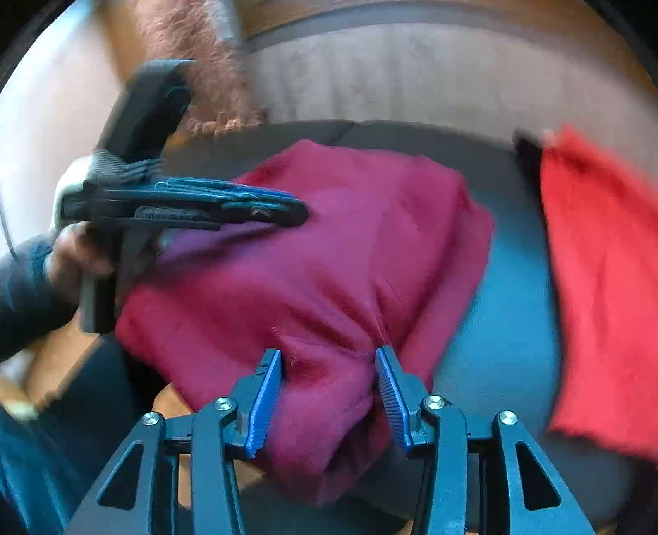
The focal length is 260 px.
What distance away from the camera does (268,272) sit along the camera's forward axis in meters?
0.14

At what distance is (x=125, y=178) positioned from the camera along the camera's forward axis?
0.343ft

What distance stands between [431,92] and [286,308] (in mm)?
616

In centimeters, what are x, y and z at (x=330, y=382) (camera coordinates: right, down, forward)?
(0.1, 5.2, 10.7)

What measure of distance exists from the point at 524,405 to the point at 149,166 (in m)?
0.33

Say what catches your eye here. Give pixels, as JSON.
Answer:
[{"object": "maroon garment", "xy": [329, 255]}]

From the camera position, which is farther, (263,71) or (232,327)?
(263,71)

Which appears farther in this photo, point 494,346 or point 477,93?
point 477,93

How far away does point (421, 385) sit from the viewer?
84mm

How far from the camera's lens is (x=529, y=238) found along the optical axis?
0.25 meters

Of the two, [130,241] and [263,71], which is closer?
[130,241]

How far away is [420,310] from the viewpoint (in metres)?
0.14

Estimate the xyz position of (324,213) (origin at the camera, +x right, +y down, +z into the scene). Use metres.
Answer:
(-0.003, -0.038, 0.176)

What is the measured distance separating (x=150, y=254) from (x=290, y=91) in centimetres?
72.2

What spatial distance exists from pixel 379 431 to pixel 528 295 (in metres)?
0.21

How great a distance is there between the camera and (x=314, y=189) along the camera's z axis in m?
0.20

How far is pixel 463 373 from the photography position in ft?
0.56

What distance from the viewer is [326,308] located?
0.13 m
